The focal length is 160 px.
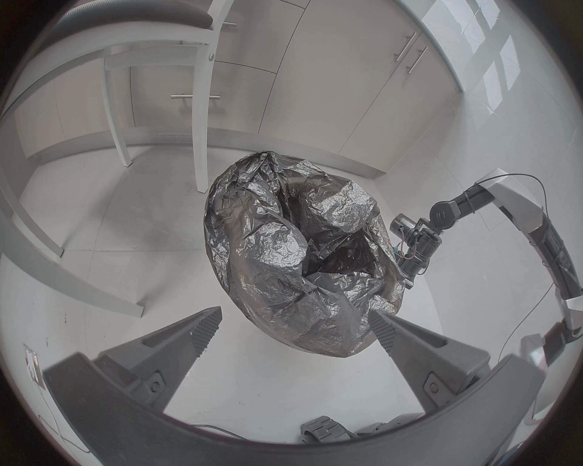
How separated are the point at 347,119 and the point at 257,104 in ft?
1.16

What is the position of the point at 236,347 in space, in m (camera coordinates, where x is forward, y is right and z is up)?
(0.269, -0.115, -0.235)

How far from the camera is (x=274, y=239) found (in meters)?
0.12

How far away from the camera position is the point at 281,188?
8.08 inches

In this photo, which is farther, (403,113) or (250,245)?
(403,113)

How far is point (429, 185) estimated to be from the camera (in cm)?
62.5

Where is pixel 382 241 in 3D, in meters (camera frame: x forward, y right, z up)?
(0.212, 0.133, -0.011)

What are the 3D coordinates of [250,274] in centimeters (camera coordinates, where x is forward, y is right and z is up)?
(12.0, -3.2, -3.2)

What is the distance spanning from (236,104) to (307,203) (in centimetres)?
47.3

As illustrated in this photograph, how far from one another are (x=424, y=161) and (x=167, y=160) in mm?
1172

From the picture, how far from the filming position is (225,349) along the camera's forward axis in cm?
25.9

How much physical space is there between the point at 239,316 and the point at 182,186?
0.42 m

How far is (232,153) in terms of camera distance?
583mm

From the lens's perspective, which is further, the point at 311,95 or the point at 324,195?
the point at 311,95

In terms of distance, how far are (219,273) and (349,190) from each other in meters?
0.20

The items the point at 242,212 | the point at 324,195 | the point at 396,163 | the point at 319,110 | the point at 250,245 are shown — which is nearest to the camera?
the point at 250,245

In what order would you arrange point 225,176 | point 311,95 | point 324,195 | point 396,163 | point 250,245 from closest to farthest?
1. point 250,245
2. point 225,176
3. point 324,195
4. point 311,95
5. point 396,163

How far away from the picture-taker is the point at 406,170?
0.73m

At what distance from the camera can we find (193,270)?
0.32m

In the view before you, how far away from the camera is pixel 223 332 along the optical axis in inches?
10.98

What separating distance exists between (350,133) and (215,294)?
29.89 inches

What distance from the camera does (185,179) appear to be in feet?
1.44

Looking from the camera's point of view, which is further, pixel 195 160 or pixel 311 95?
pixel 311 95
